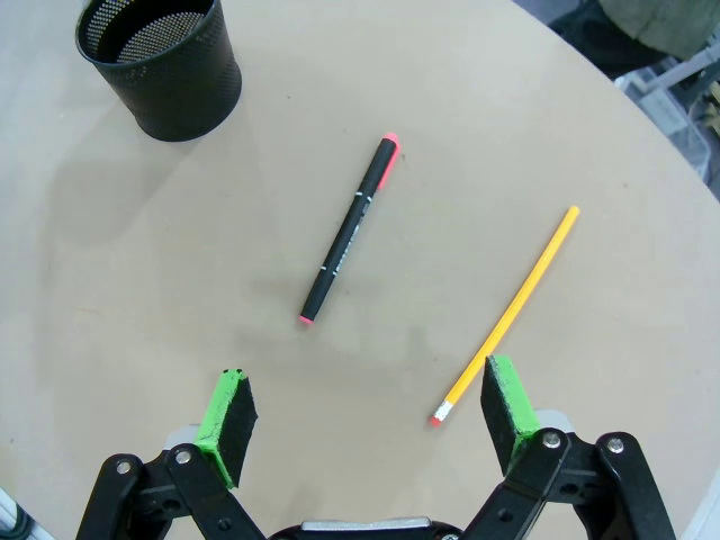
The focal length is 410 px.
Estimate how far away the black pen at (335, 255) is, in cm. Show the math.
True size: about 13.3 cm
Edges: (302, 322), (395, 135)
Apparent size = sqrt((395 - 302)^2 + (322 - 135)^2) = 209 px
Distance from the camera = focal length * true size / apparent size = 410 * 13.3 / 209 = 26.1 cm
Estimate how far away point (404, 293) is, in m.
0.254
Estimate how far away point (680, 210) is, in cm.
29.7
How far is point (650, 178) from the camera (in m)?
0.294
